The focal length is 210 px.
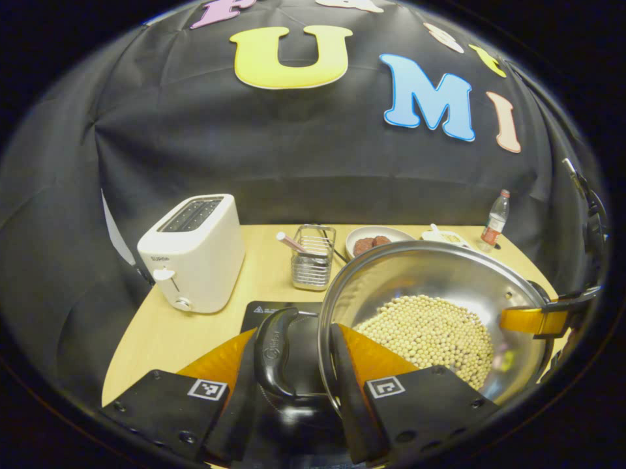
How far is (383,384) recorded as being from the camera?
0.206 ft

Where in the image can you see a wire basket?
(312,260)

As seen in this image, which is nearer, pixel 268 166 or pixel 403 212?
pixel 268 166

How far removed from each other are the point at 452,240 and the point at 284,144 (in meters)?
0.626

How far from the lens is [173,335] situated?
0.941 ft

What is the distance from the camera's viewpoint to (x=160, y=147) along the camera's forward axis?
0.452 meters

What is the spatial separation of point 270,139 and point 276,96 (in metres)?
0.146

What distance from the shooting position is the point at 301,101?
1.477ft

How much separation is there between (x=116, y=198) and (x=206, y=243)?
23.66 inches

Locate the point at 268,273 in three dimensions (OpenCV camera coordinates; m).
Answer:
(-0.105, 0.107, 0.478)

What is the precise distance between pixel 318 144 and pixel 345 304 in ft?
1.627

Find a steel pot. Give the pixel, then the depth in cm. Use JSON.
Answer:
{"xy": [430, 277], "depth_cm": 24.5}

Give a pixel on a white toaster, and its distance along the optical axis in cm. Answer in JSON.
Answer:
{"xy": [192, 254], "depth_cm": 27.7}

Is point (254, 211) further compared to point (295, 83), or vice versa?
point (254, 211)

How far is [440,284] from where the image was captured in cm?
24.3

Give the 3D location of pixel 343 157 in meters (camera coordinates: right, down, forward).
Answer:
(0.091, -0.250, 0.560)

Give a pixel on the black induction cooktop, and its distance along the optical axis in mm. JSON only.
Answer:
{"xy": [267, 307], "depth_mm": 325}

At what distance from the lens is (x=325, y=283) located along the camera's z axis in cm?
43.0

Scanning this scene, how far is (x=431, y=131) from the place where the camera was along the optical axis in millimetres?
507

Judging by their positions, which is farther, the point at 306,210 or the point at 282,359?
the point at 306,210

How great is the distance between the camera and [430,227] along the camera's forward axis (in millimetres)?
688
